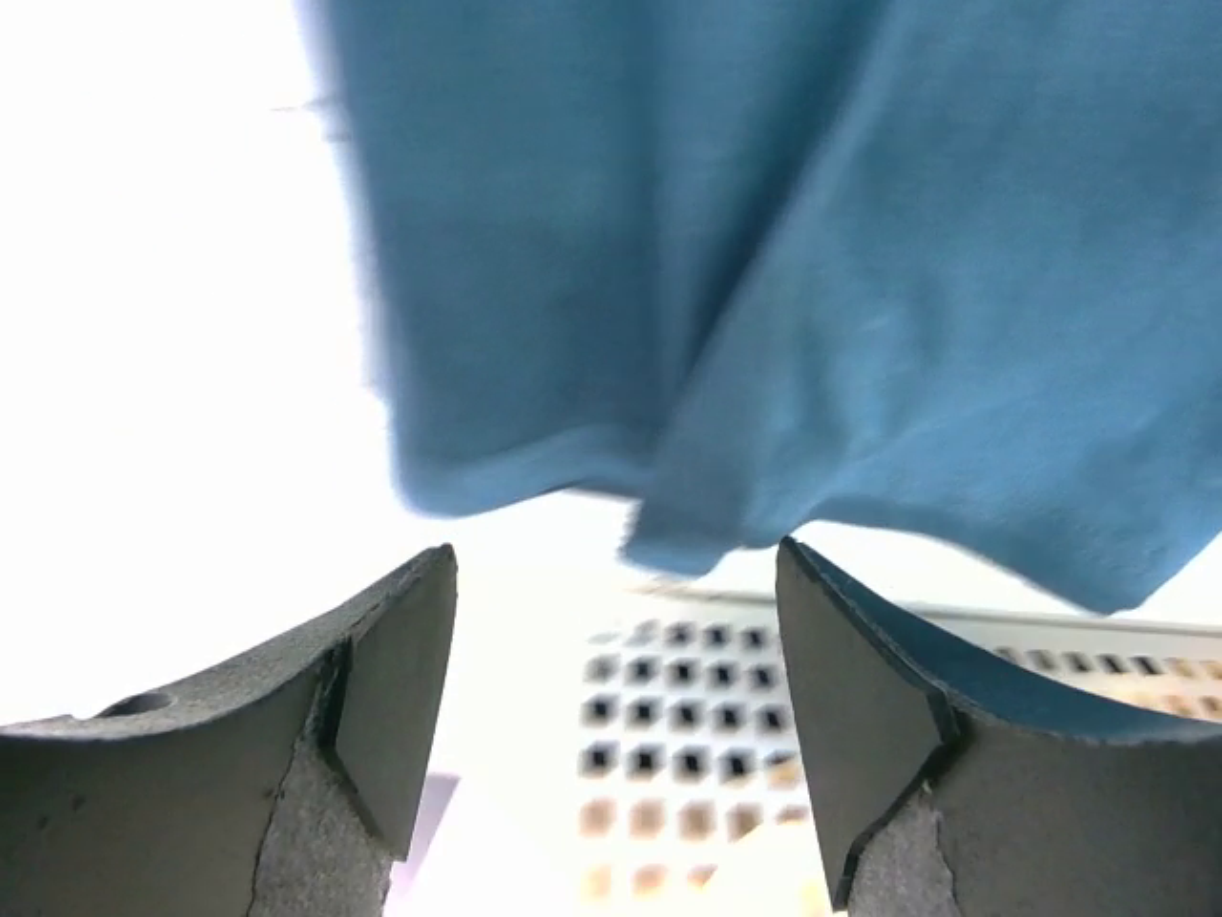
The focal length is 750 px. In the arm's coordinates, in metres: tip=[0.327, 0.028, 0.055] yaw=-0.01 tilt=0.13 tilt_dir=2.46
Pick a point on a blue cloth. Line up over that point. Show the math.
Blue cloth: pixel (757, 268)
Spot straight below the gripper: (628, 442)
Offset right in the picture ≈ 0.023 m
Offset up in the picture ≈ 0.047 m
Picture right, in the arm's axes = (cos(yaw), sin(yaw)) = (cos(-0.01), sin(-0.01)) = (1.000, -0.010)
Picture up, in the arm's axes = (-sin(yaw), cos(yaw)) = (0.010, 1.000)
Move = offset right × picture right + offset up × picture up = 0.023 × (1.000, -0.010) + 0.047 × (0.010, 1.000) = (0.023, 0.047) m
Goal = tip + move = (0.327, 0.028) + (0.023, 0.047) = (0.350, 0.075) m
Distance to move = √(0.023² + 0.047²) = 0.052 m
Lined up before moving (within 0.02 m)? 0.052 ≥ 0.02, so no
